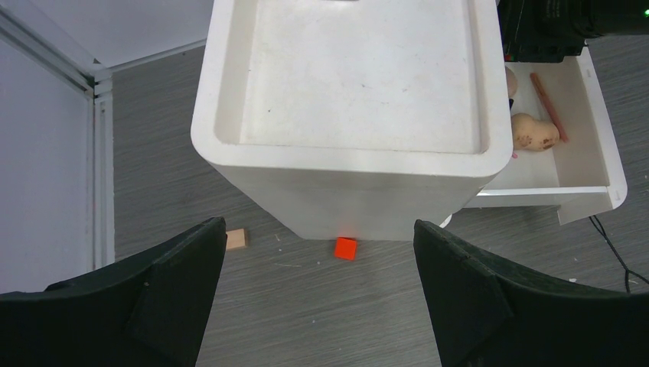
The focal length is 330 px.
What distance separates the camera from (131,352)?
0.251 ft

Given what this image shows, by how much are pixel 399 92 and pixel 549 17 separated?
0.16 meters

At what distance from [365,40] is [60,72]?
0.58 metres

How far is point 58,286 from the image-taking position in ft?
0.24

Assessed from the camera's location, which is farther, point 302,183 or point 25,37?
point 25,37

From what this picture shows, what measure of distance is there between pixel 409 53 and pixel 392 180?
99 mm

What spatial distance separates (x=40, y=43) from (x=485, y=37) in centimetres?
64.5

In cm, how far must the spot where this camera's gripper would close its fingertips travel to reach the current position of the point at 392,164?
6.6

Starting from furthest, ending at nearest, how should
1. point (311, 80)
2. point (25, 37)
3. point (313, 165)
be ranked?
point (25, 37) → point (311, 80) → point (313, 165)

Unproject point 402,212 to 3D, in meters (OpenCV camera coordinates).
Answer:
(0.067, 0.023, 0.281)

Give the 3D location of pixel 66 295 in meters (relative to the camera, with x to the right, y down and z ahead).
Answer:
(-0.047, 0.020, 0.060)

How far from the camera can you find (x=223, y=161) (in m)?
0.19

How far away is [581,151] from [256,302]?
40.7cm

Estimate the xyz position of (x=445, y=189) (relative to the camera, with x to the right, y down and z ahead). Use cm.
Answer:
(7.8, 0.2, 21.3)

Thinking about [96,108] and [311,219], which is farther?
[96,108]

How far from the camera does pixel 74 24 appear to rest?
0.52 meters

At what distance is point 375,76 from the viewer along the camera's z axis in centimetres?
23.6

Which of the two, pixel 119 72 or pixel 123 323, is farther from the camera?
pixel 119 72

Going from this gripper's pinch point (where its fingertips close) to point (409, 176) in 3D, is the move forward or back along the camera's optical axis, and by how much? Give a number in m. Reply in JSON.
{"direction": "forward", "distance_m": 0.042}

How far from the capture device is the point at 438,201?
0.24 meters

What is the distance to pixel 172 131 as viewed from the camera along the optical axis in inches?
21.00

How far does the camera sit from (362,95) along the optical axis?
23.3cm

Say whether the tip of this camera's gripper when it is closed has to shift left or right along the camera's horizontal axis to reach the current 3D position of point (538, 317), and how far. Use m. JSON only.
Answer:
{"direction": "right", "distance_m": 0.044}

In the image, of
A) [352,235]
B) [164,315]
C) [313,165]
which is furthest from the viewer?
[352,235]

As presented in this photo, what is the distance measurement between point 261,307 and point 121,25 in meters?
0.50

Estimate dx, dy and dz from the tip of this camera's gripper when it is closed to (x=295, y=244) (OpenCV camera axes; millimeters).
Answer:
(-36, 62, 301)

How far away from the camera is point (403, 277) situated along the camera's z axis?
0.42m
